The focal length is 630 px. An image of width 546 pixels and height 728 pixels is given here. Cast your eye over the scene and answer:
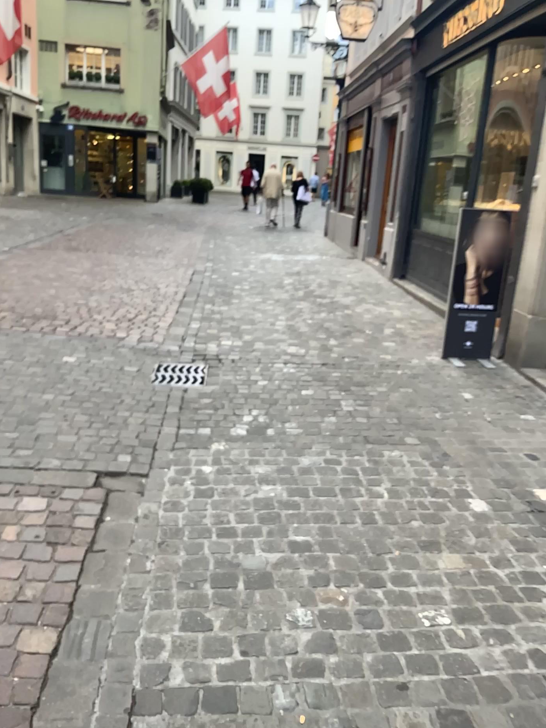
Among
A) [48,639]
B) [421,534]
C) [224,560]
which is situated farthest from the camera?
[421,534]

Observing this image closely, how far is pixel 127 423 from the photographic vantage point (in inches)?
139

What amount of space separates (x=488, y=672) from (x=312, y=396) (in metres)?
2.34

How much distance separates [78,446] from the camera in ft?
10.5

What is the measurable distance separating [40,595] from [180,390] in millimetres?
2085

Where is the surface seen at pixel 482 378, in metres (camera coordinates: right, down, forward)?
(1.52, 0.11, 4.59)

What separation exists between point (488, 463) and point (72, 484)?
6.79 feet

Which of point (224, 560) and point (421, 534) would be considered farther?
point (421, 534)

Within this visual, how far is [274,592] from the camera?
2202mm

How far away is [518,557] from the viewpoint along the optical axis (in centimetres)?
250

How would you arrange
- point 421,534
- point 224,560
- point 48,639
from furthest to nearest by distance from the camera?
point 421,534 > point 224,560 > point 48,639

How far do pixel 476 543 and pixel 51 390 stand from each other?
2.60 m

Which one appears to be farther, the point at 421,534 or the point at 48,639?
the point at 421,534

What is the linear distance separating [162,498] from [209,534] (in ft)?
1.13

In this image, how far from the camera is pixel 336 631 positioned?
2043 millimetres

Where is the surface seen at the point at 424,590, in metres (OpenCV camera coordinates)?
(0.54, 0.81, 2.27)

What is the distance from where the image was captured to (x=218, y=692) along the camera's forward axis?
178 cm

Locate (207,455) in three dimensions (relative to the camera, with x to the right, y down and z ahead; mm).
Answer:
(-334, 463, 3212)

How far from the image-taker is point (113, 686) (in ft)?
5.84

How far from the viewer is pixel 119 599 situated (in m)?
2.12

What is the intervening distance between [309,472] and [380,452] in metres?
0.48

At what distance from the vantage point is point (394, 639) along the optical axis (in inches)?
79.5
